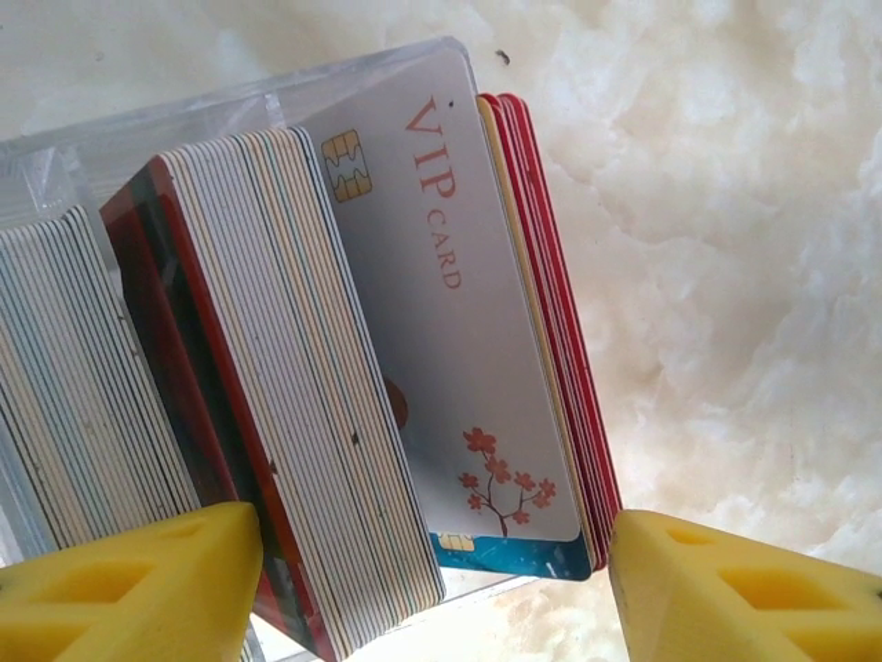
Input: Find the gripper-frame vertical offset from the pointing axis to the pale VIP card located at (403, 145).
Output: Up 2.4 in
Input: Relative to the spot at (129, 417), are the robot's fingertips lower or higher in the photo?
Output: Lower
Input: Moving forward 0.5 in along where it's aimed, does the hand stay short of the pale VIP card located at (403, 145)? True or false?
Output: True
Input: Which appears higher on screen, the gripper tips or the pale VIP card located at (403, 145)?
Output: The pale VIP card located at (403, 145)
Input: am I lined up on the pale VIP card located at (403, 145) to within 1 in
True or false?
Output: False
